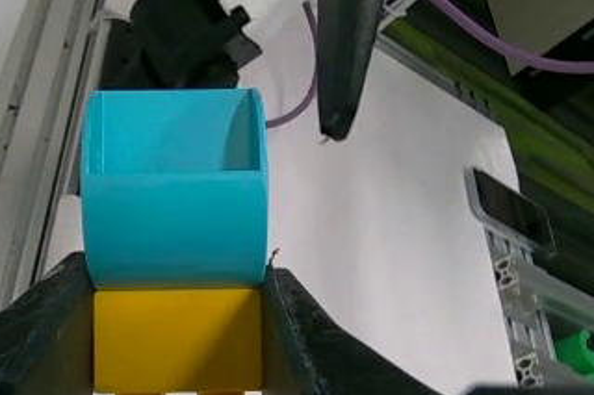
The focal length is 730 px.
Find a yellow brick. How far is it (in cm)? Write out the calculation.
Position in the image: (177, 340)
Opposite edges: (177, 287), (179, 391)
Apparent span = sqrt((179 - 177)^2 + (391 - 287)^2) = 104 px
True span: about 1.9 cm
Distance = focal length * true span / apparent span = 730 * 1.9 / 104 = 13.3 cm
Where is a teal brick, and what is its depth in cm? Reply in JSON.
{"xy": [171, 201], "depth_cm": 12.6}
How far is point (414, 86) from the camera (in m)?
0.933
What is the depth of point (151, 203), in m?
0.126
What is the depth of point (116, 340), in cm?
13.4
